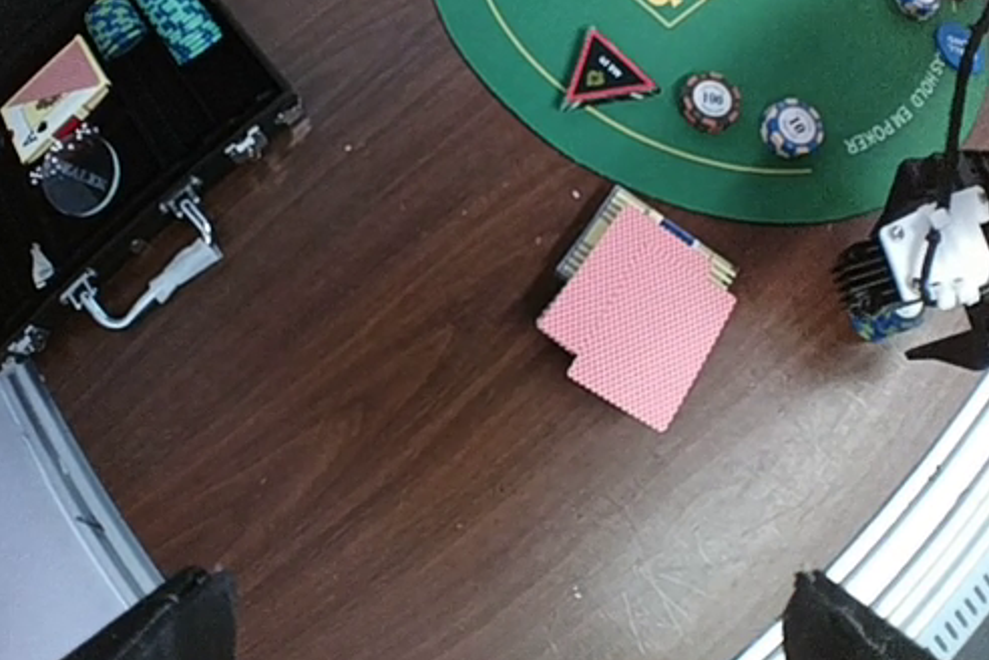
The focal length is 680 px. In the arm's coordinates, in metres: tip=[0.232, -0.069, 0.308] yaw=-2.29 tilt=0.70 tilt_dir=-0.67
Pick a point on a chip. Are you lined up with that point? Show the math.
Chip: at (793, 131)
Where the gripper would land if lowered vertically: (522, 496)
Offset right in the image: about 0.182 m
Offset up in the image: about 0.226 m
Image right, in the arm's axes = (cos(yaw), sin(yaw)) = (cos(-2.29), sin(-2.29)) = (-0.659, -0.752)
Image up, in the arm's axes = (-sin(yaw), cos(yaw)) = (0.752, -0.659)
Move = offset right * image right + offset up * image up = 0.182 * (-0.659, -0.752) + 0.226 * (0.752, -0.659) = (0.050, -0.286) m
Goal = tip + move = (0.232, -0.069) + (0.050, -0.286) = (0.282, -0.355) m
Distance to move = sqrt(0.050^2 + (-0.286)^2) = 0.290 m
Lined up (within 0.02 m)? 0.290 >= 0.02, so no
